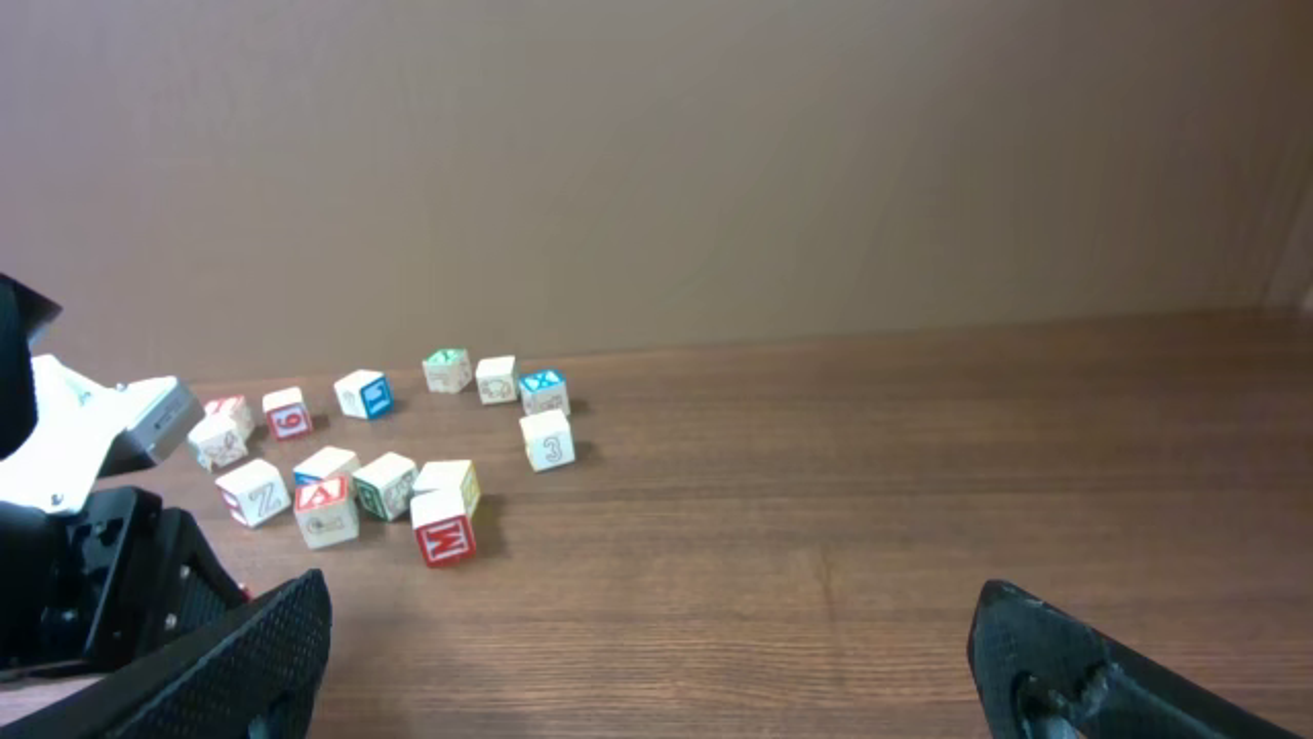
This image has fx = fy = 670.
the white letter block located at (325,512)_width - 34mm
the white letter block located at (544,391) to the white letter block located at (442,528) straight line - 161mm
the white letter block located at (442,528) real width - 30mm
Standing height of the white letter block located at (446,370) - 29mm
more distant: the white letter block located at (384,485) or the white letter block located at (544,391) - the white letter block located at (544,391)
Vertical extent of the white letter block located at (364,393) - 29mm
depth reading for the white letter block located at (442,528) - 378mm
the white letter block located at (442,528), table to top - 31mm
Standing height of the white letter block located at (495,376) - 30mm
